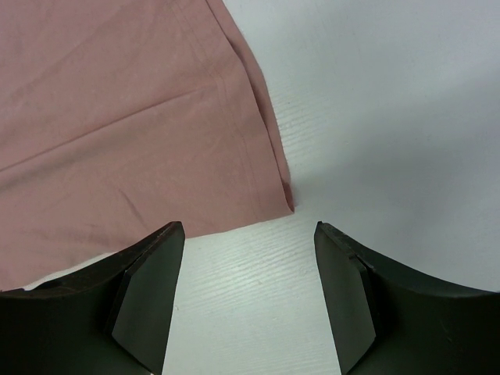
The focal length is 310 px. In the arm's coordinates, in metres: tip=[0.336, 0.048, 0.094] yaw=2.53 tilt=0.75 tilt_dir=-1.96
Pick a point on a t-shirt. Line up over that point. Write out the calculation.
T-shirt: pixel (117, 117)
Going straight down, the gripper lands at: (274, 198)
Offset right in the picture ≈ -0.133 m
Offset up in the picture ≈ 0.066 m
Picture right, in the arm's axes = (cos(yaw), sin(yaw)) = (cos(2.53), sin(2.53)) = (-0.819, 0.574)
Picture up, in the arm's axes = (-sin(yaw), cos(yaw)) = (-0.574, -0.819)
Move = offset right × picture right + offset up × picture up = -0.133 × (-0.819, 0.574) + 0.066 × (-0.574, -0.819) = (0.071, -0.130) m
Target = tip + move = (0.336, 0.048) + (0.071, -0.130) = (0.407, -0.082) m
Distance to move = √(0.071² + (-0.130)²) = 0.148 m
Lined up before the move (within 0.02 m)? 0.148 ≥ 0.02, so no
